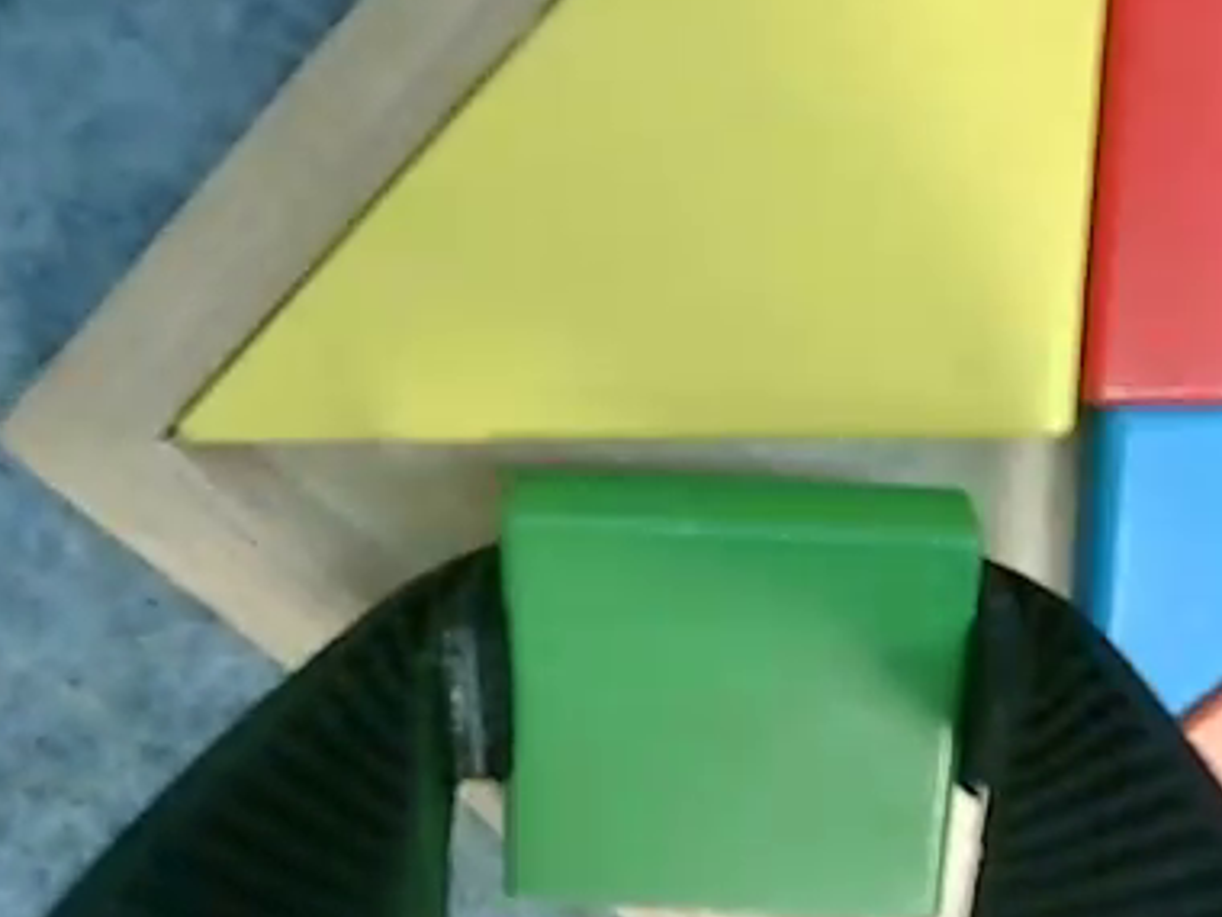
1. Is the green square block at (734,622) thinner than 2 cm in width?
(A) Yes (B) No
B
2. Which way, up or down in the image, would the green square block at (734,622) have to slide to end up at the large yellow triangle at (766,136)?
(A) up (B) down
A
